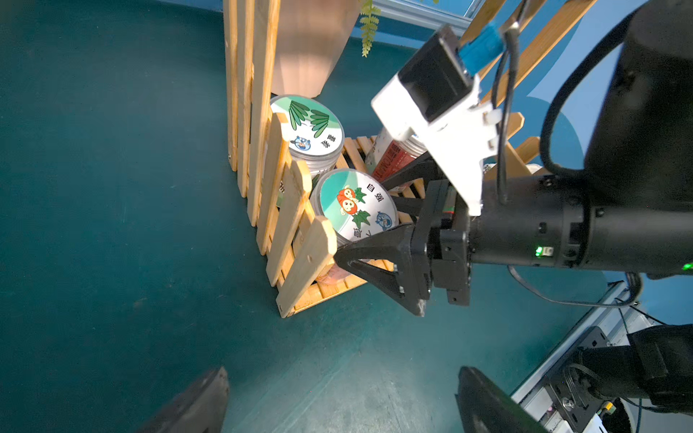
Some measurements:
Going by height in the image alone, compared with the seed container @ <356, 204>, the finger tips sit lower.
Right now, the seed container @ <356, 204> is 13.9 cm from the gripper tips.
